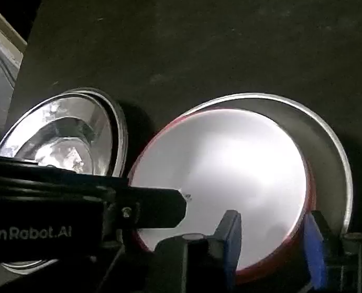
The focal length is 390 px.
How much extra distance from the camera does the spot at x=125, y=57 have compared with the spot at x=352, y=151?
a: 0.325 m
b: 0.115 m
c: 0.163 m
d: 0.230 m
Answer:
c
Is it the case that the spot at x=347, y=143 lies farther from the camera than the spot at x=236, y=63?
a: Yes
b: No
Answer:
b
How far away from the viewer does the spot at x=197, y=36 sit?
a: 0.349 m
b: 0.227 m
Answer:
a
